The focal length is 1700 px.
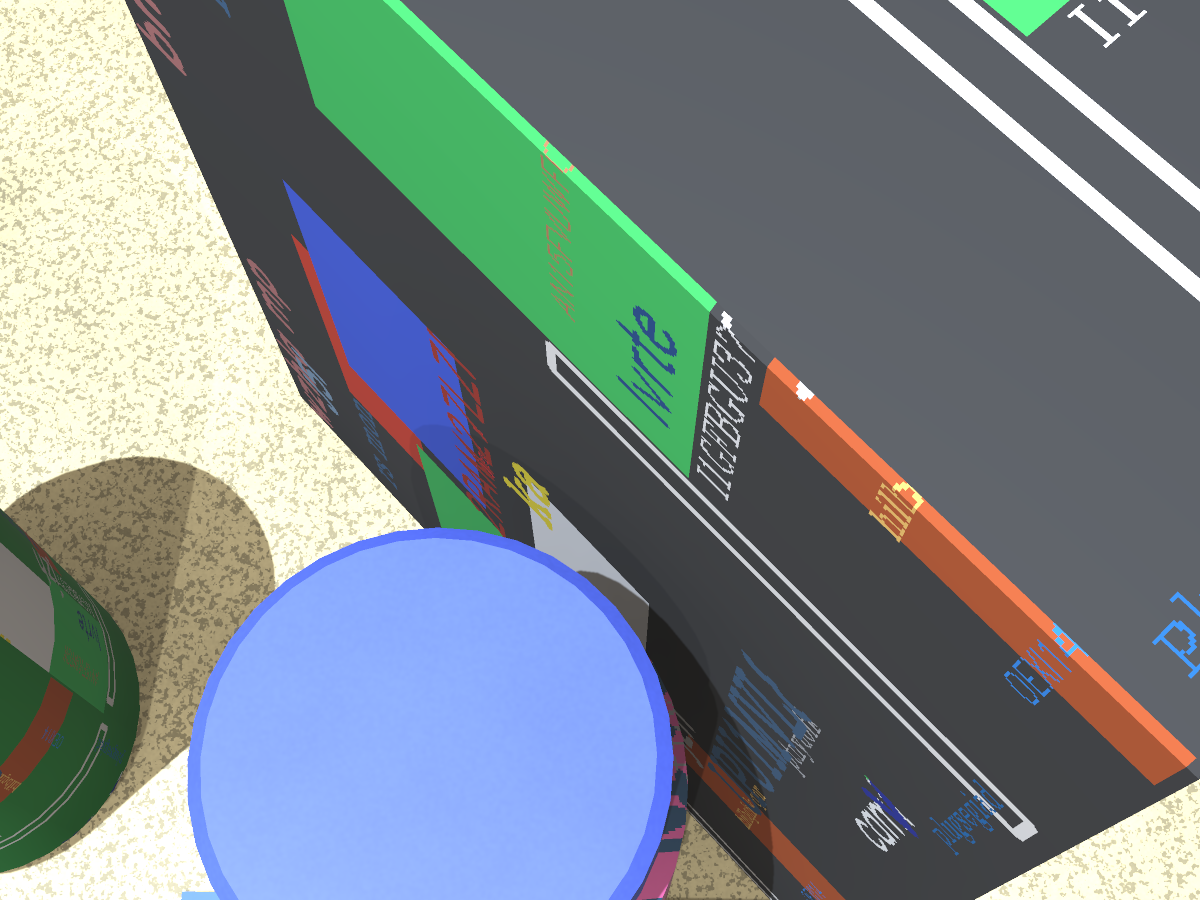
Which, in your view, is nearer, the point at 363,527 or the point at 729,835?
the point at 729,835

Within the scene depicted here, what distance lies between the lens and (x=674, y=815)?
8.47 inches

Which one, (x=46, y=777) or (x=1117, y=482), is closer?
(x=1117, y=482)

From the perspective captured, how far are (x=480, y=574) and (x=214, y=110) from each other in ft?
0.273

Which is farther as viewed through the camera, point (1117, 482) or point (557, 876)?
point (557, 876)

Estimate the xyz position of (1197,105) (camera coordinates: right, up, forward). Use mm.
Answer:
(52, 30, 148)

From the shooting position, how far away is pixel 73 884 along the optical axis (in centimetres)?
34.1

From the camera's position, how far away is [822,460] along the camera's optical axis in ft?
0.476

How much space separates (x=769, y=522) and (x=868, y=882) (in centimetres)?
10.2

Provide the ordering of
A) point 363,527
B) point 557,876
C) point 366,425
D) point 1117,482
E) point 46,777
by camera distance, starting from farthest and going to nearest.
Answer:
point 363,527 → point 366,425 → point 46,777 → point 557,876 → point 1117,482

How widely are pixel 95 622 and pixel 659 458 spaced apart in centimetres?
17.8

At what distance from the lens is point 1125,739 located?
134mm

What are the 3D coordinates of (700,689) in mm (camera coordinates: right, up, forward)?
(15, -35, 251)

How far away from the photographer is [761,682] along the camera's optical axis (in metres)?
0.218

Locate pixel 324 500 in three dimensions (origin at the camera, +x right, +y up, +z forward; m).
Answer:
(-0.060, -0.011, 0.369)

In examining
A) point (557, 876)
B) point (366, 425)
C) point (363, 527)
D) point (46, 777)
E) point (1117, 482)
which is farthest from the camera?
point (363, 527)

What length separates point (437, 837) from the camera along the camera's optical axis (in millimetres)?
196

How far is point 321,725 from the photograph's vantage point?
0.659 ft

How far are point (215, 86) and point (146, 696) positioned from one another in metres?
0.165

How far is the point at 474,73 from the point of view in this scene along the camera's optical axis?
0.150 metres

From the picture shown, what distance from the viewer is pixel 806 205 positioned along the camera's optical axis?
14.5 cm

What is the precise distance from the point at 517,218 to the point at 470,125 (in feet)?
0.038

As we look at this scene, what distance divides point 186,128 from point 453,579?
102 mm
